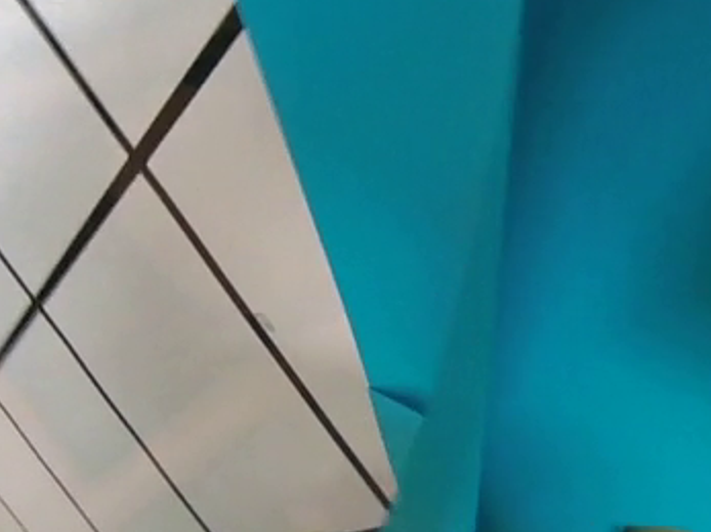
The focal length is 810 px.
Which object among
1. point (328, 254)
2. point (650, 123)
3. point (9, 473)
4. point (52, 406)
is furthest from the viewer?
point (9, 473)

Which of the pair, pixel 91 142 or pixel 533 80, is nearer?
pixel 533 80

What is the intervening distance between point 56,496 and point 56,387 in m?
0.090

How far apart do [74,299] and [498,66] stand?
0.553ft

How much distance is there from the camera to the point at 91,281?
22.6cm

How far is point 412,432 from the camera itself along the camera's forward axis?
157mm

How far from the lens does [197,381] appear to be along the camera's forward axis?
21.4cm

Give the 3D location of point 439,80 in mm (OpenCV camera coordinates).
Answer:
(12, -26, 115)

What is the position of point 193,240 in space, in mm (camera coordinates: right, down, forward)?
(-34, -6, 182)

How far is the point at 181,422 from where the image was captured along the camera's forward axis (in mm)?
233

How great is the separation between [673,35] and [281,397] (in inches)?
5.02

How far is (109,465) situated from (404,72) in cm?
21.7

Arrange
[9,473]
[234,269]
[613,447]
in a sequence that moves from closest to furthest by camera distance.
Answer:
[613,447], [234,269], [9,473]

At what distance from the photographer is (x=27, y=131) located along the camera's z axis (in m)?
0.209

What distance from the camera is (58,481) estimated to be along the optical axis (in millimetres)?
341

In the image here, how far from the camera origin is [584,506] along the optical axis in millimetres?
130

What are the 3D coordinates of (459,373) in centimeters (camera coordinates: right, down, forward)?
(1.8, 1.9, 14.0)

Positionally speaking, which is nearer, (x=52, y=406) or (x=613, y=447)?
(x=613, y=447)

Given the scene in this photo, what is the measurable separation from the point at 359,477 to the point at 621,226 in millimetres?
102

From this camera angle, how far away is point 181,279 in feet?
0.633

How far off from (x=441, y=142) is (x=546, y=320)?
1.22 inches

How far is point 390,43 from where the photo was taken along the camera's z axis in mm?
118

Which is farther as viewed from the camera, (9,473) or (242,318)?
(9,473)
